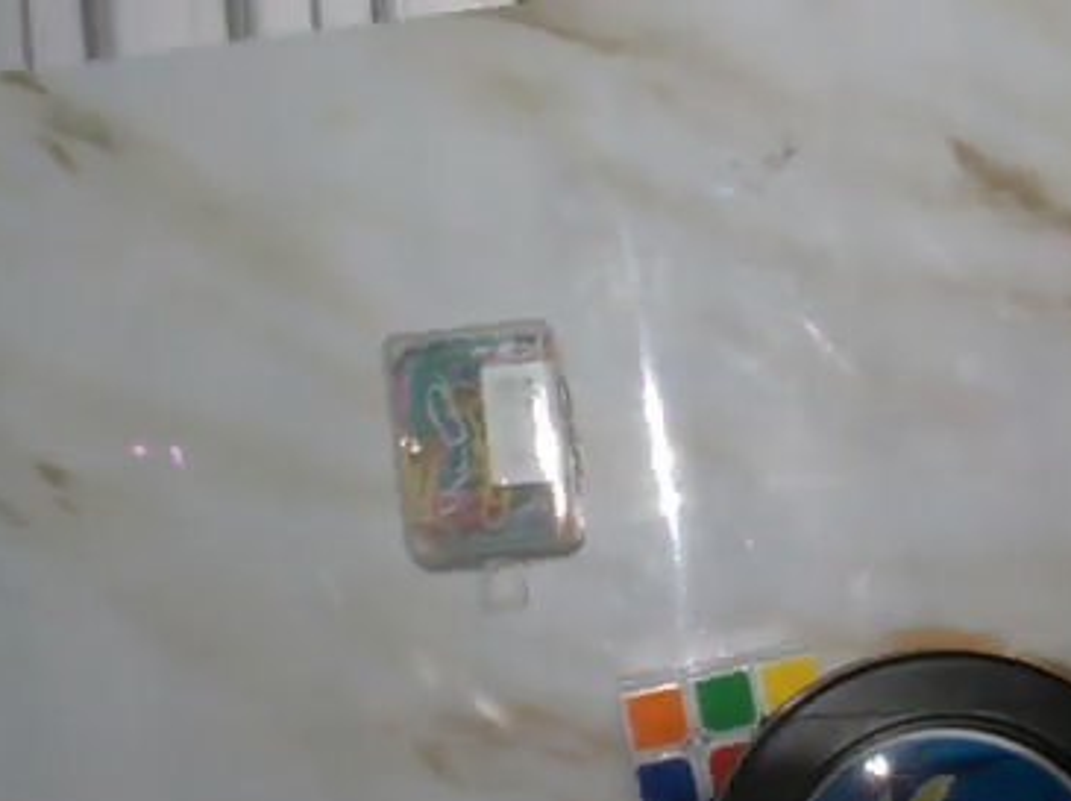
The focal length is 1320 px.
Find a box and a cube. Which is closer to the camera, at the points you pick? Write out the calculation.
Box: pixel (482, 441), depth ≈ 39.7 cm
Cube: pixel (705, 734), depth ≈ 35.9 cm
Comparison: 35.9 < 39.7
Answer: cube
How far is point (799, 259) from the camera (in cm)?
40.9
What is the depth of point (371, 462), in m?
0.403
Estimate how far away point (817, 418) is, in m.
0.408
